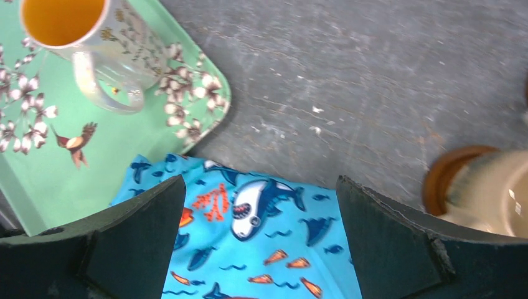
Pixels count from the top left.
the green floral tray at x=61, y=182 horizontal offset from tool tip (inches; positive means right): -10.2
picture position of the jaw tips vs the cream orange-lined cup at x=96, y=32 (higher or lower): lower
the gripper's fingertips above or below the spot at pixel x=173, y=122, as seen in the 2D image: below
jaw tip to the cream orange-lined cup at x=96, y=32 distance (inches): 8.0
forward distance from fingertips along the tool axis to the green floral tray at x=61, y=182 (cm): 10.4
